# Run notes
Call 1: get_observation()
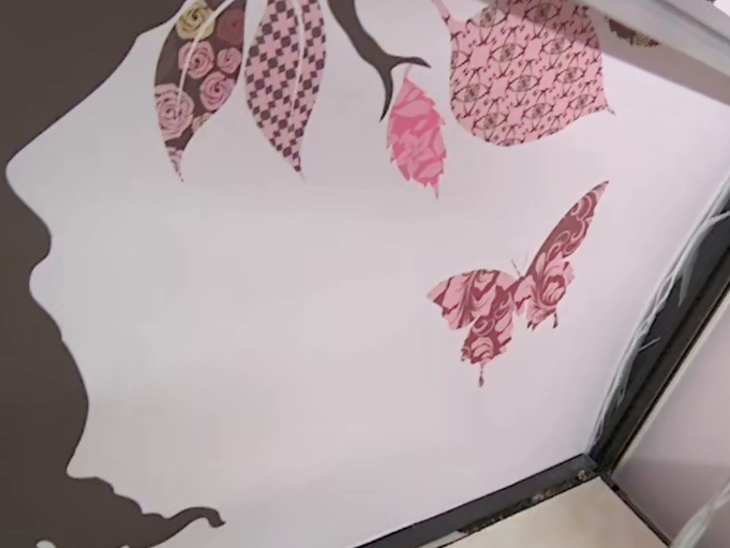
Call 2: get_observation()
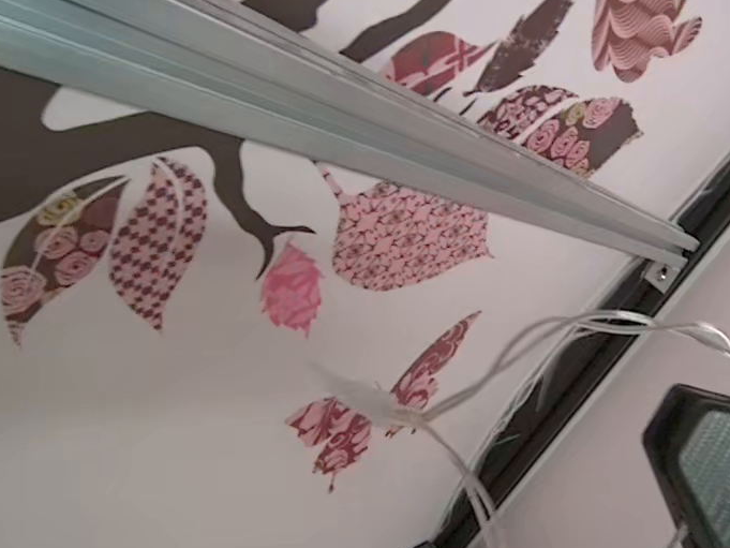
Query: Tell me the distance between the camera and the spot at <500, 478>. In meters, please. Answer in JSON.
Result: {"result_m": 0.832}
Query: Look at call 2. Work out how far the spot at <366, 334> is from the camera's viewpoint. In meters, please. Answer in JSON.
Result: {"result_m": 0.503}
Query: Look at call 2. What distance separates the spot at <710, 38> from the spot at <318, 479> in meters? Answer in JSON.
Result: {"result_m": 0.438}
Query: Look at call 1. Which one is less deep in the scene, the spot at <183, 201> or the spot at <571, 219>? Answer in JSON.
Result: {"result": "spot at <183, 201>"}
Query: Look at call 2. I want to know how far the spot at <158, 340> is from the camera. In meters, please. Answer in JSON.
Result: {"result_m": 0.380}
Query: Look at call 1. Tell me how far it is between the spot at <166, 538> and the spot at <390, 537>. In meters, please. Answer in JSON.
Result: {"result_m": 0.212}
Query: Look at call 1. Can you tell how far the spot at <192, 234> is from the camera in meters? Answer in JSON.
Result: {"result_m": 0.375}
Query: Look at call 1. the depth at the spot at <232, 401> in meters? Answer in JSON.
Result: {"result_m": 0.449}
